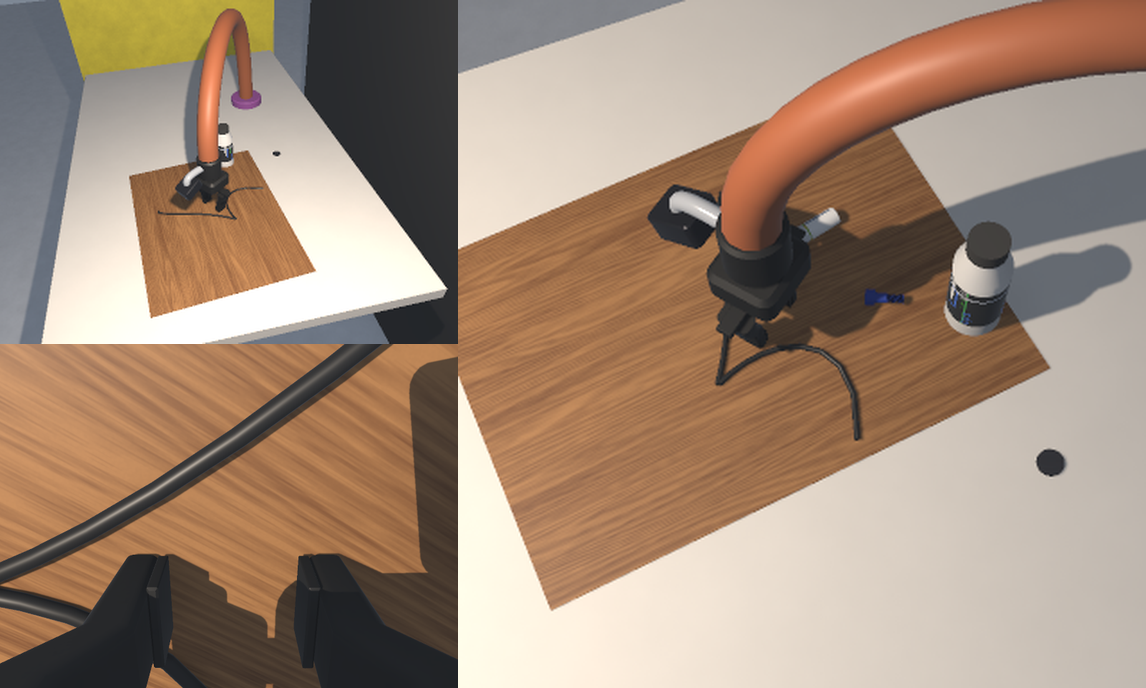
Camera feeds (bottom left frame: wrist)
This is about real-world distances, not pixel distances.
The direct distance between pixel 38,456 and pixel 316,465 works out to 6.0cm.
The camera's distance to pixel 237,547 comes out to 9.5cm.
By my estimate, pixel 348,473 is 8.8cm from the camera.
The picture puts pixel 117,470 at a depth of 8.7cm.
The camera is separated from pixel 455,354 by 7.8cm.
Along the camera's viewing axis, pixel 38,456 is 8.6cm out.
Measured point to point, pixel 348,473 and pixel 94,472 are 5.6cm apart.
